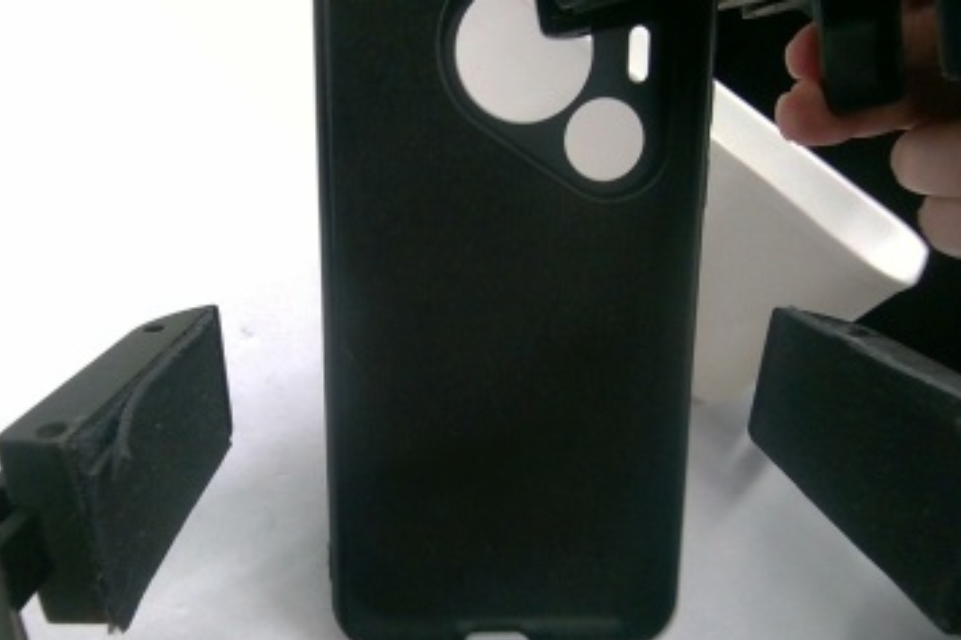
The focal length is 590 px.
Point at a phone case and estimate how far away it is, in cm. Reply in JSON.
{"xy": [506, 376], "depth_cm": 12.2}
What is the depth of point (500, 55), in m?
0.292
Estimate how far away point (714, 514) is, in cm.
23.1
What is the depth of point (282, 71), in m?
0.316
